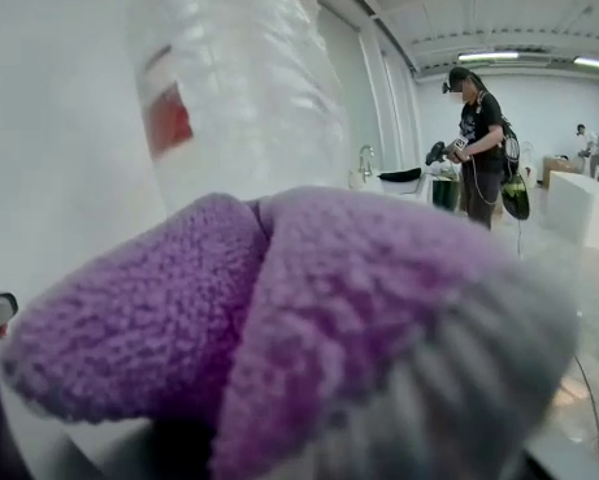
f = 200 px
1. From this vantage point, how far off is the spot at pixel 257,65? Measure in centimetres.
About 60.5 centimetres.
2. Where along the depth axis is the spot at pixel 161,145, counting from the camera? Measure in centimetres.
That's 44.8 centimetres.
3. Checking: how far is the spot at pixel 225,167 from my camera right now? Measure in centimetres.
The camera is 60.2 centimetres from the spot at pixel 225,167.
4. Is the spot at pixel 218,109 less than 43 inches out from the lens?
yes
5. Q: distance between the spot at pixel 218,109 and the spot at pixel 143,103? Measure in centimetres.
I'd say 24.1 centimetres.
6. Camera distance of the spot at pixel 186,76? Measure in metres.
Estimated at 0.447 metres.
